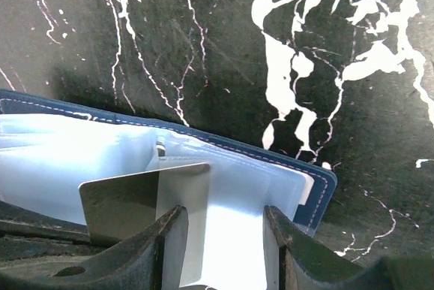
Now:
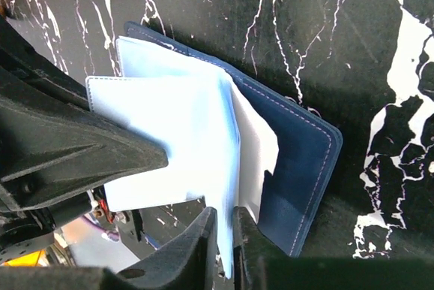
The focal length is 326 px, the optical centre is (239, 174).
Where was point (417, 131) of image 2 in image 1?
[304, 139]
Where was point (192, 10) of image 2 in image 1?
[38, 55]
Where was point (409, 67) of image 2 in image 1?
[283, 84]
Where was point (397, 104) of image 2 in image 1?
[281, 118]
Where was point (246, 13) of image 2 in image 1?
[106, 52]
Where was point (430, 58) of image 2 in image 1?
[299, 75]
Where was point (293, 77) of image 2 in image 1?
[175, 109]
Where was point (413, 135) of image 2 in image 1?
[301, 143]
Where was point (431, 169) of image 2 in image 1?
[324, 169]
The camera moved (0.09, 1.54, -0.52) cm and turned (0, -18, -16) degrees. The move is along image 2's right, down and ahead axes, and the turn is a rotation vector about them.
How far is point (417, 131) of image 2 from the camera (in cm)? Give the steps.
Same point in image 1: (304, 139)
Lens distortion: small
Corrected for the turn = (304, 139) rotated by (0, 18, 16) degrees = (429, 172)
Parallax in y = 172 - 131 = 41 px
Pixels from centre = 172 - 174 = -2 px
Depth = (focal length · move down - pixels from centre · move ahead) / parallax = (326 · 1.54 - (-2) · (-0.52)) / 41 = (502.04 - 1.04) / 41 = 501 / 41 = 12.2 cm
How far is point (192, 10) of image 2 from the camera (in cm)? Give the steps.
Same point in image 1: (38, 55)
Lens distortion: small
Corrected for the turn = (38, 55) rotated by (0, 18, 16) degrees = (193, 36)
Parallax in y = 36 - 10 = 26 px
Pixels from centre = 36 - 174 = -138 px
Depth = (focal length · move down - pixels from centre · move ahead) / parallax = (326 · 1.54 - (-138) · (-0.52)) / 26 = (502.04 - 71.76) / 26 = 430.28 / 26 = 16.5 cm
